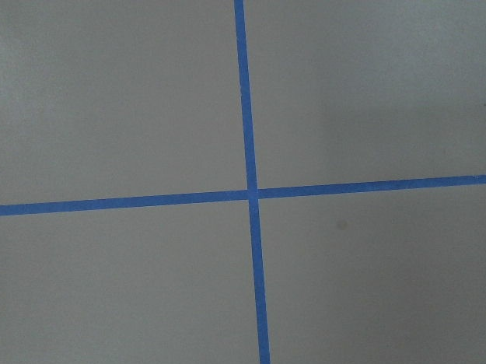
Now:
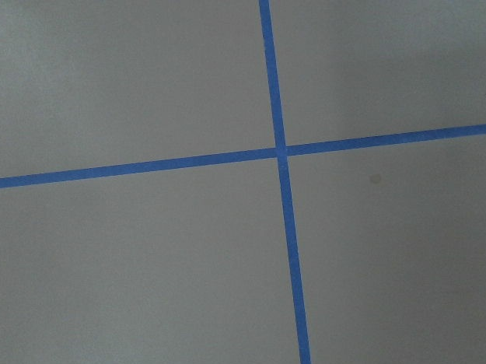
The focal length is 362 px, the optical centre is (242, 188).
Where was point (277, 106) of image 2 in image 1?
[250, 150]
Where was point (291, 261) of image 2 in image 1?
[258, 303]
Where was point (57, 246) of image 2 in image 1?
[19, 281]
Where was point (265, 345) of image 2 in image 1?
out of view
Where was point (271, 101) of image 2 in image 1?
[245, 145]
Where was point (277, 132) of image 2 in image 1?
[249, 175]
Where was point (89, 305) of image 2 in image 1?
[47, 343]
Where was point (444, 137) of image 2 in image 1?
[406, 187]
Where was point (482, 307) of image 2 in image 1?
[439, 353]
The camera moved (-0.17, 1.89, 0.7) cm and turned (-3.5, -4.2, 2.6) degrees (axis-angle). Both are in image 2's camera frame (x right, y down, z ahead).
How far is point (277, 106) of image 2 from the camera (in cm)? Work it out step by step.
Same point in image 1: (250, 150)
Lens distortion: small
Corrected for the turn = (250, 150) rotated by (3.5, 4.2, -2.6) degrees = (275, 126)
Disparity in y = 126 - 106 = 20 px
Pixels from centre = 126 - 188 = -62 px
Depth = (focal length × move down - pixels from centre × move ahead) / disparity = (362 × 1.89 - (-62) × 0.7) / 20 = (684.18 - (-43.4)) / 20 = 727.58 / 20 = 36.4 cm
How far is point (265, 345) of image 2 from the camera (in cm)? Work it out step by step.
Same point in image 1: out of view, so can't triangulate
Estimated depth ≈ 35.4 cm
